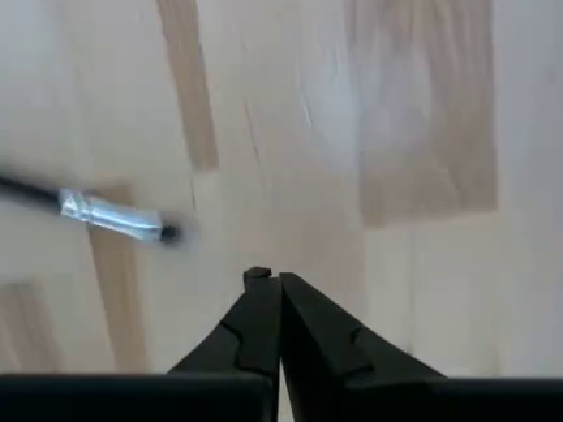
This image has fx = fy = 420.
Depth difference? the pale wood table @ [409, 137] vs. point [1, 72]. About 2.4 centimetres.
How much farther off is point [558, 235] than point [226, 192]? About 2.1 centimetres.
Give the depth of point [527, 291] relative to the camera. About 15.2 centimetres.
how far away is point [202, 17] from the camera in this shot About 11.8 centimetres.
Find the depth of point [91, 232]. About 12.3 centimetres.
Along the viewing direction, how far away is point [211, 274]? About 13.2 centimetres.
